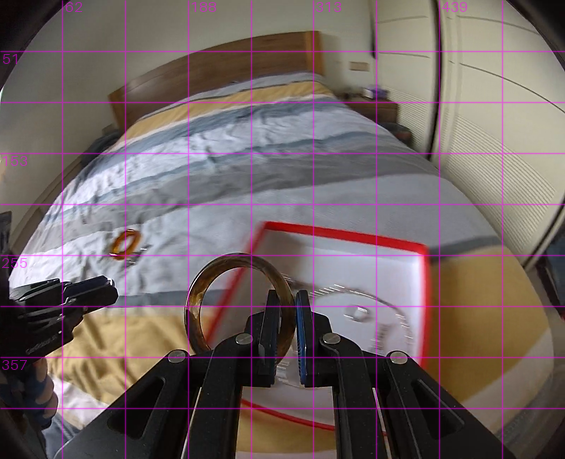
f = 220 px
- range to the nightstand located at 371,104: 127.7 centimetres
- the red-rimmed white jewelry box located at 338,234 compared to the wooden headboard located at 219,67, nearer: the red-rimmed white jewelry box
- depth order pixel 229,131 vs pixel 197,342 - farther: pixel 229,131
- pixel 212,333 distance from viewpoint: 19.7 centimetres
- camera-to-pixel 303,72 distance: 122.8 centimetres
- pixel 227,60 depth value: 119.7 centimetres
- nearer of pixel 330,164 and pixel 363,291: pixel 363,291
